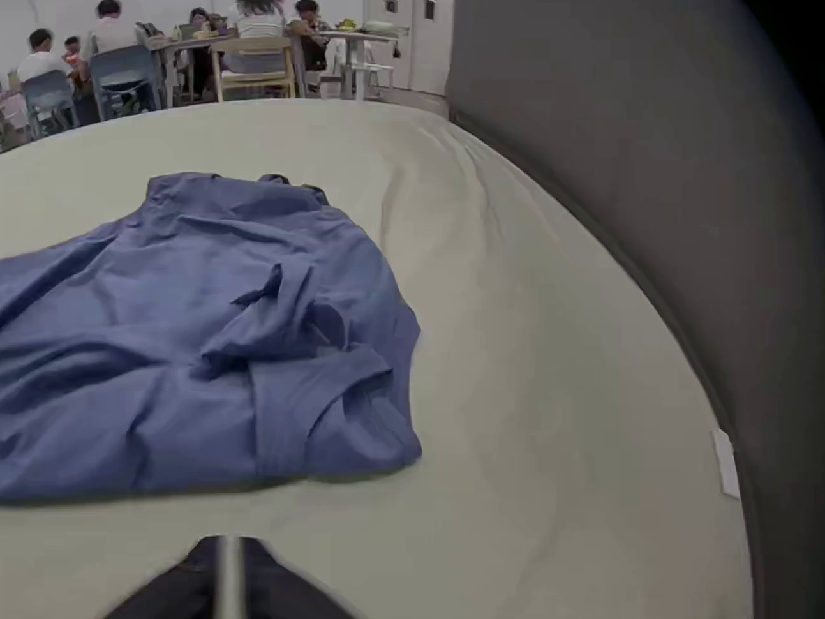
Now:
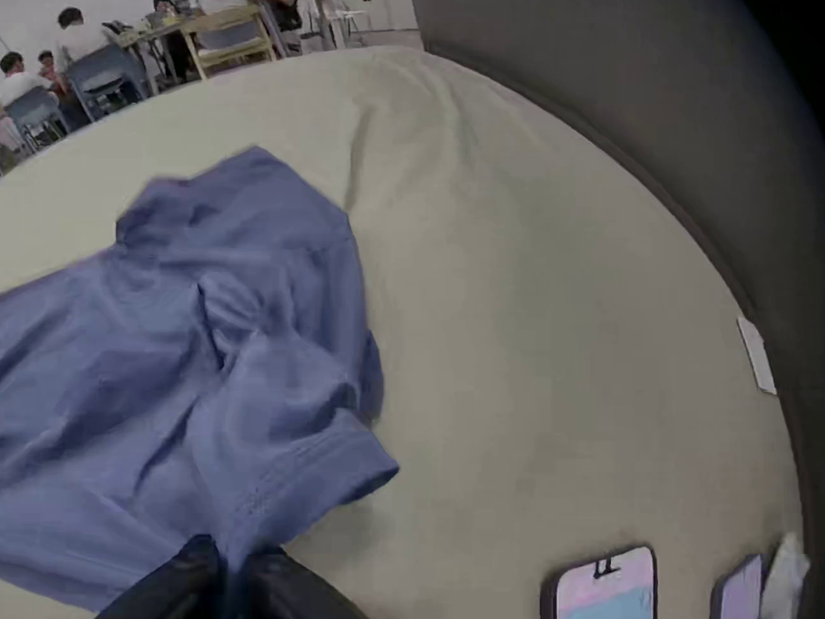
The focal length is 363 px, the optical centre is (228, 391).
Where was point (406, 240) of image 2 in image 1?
[432, 318]
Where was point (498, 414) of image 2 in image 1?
[507, 513]
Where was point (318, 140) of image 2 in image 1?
[346, 190]
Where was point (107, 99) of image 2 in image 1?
[121, 99]
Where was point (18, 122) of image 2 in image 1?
[28, 102]
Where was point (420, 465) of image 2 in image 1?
[433, 560]
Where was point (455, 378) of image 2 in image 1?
[471, 473]
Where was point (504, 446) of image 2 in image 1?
[509, 545]
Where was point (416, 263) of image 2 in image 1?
[440, 345]
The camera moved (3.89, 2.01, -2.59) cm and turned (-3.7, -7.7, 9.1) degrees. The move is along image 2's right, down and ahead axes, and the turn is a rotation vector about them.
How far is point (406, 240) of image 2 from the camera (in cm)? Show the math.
Same point in image 1: (432, 318)
Lens distortion: too large to triangulate
Estimated depth: about 25.4 cm
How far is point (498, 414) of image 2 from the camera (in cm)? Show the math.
Same point in image 1: (507, 513)
Lens distortion: too large to triangulate
Estimated depth: about 16.9 cm
